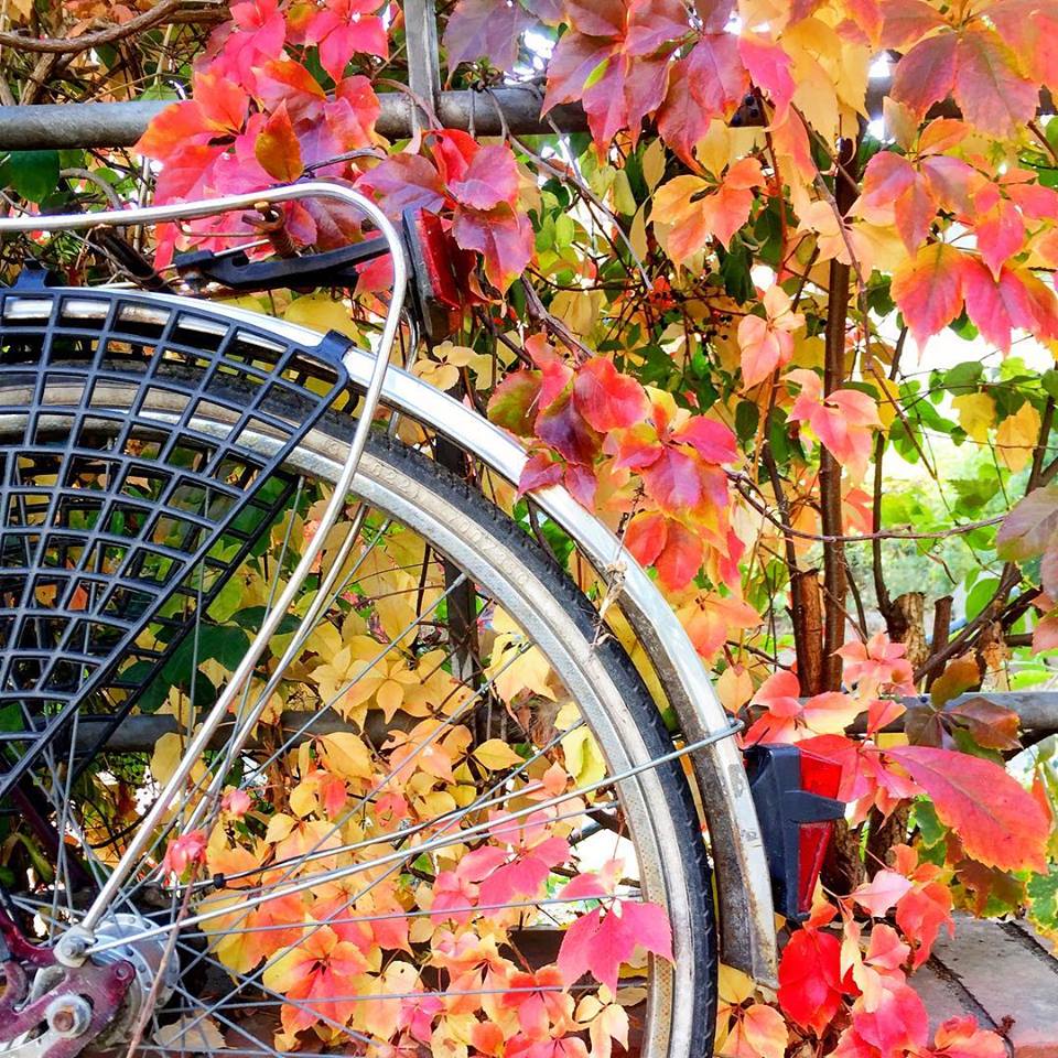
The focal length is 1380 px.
direct distance the red light housing near <795, 818>–the red leaf near <980, 806>:
8.7 cm
direct distance the yellow leaf near <580, 749>–the red rear reflector near <814, 832>:
12.0 cm
width of the red light housing near <795, 818> in scene:
4.0 cm
distance from camera to the yellow leaf near <580, 749>:
67.9 cm
the red light housing near <795, 818> depth value:
66.0 cm
